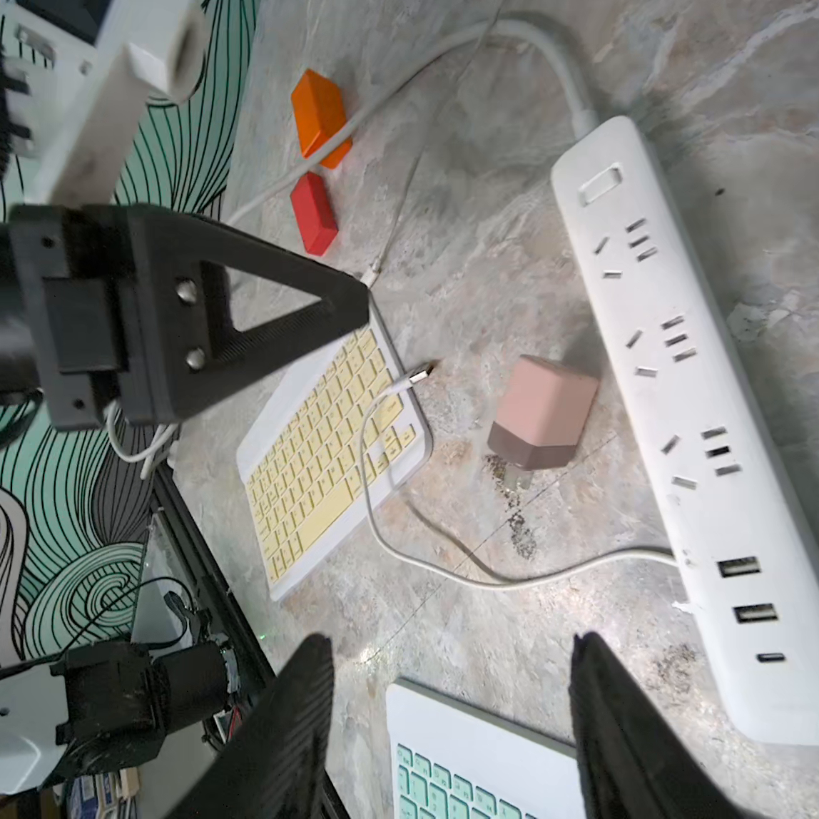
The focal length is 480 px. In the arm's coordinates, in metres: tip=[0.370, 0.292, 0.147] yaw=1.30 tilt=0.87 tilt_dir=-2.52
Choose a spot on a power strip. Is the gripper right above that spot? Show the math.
Power strip: pixel (768, 615)
Going straight down, the gripper lands at: (679, 530)
Offset right in the picture ≈ 0.035 m
Offset up in the picture ≈ -0.016 m
Picture right, in the arm's axes = (cos(yaw), sin(yaw)) = (cos(1.30), sin(1.30)) = (0.267, 0.964)
Picture up, in the arm's axes = (-sin(yaw), cos(yaw)) = (-0.964, 0.267)
Move = offset right × picture right + offset up × picture up = 0.035 × (0.267, 0.964) + (-0.016) × (-0.964, 0.267) = (0.025, 0.029) m
Goal = tip + move = (0.370, 0.292) + (0.025, 0.029) = (0.395, 0.321) m
Length of the move = √(0.025² + 0.029²) = 0.038 m
Lined up (within 0.02 m)? 0.038 ≥ 0.02, so no
